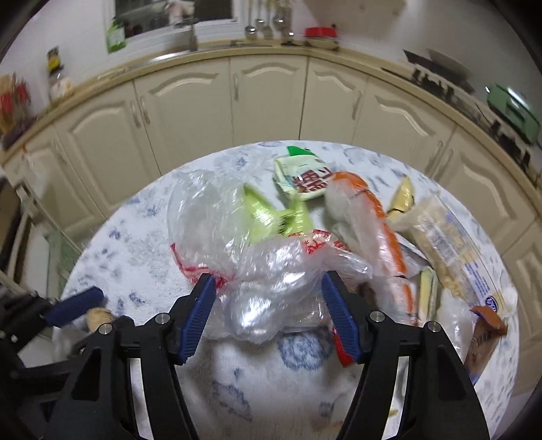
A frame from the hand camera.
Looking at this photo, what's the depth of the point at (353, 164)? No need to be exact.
about 25 centimeters
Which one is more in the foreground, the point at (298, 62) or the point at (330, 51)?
the point at (298, 62)
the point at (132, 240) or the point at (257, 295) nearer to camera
the point at (257, 295)
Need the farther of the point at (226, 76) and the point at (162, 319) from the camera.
the point at (226, 76)
